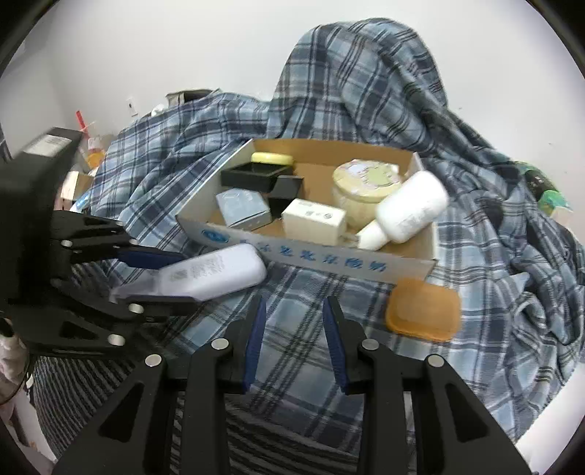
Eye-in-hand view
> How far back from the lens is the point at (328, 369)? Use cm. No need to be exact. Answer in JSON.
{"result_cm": 14}
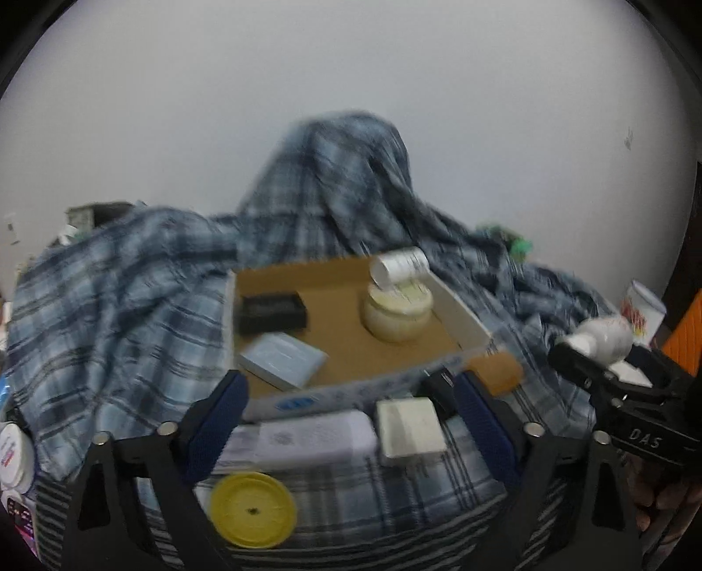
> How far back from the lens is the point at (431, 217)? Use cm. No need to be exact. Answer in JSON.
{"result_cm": 37}
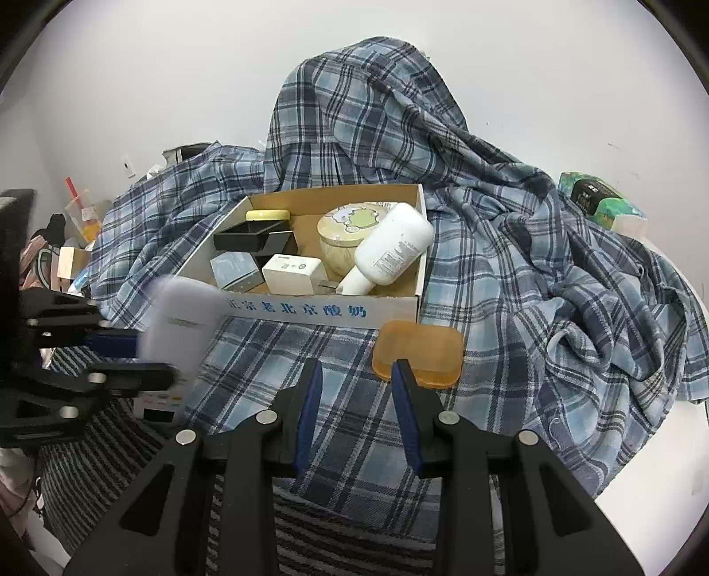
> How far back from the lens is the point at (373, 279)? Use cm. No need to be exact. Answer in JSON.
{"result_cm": 20}
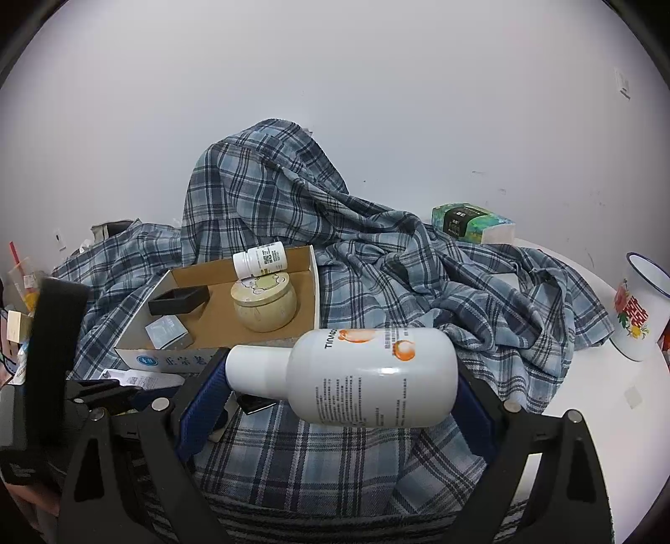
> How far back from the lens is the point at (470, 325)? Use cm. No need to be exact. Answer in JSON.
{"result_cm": 20}
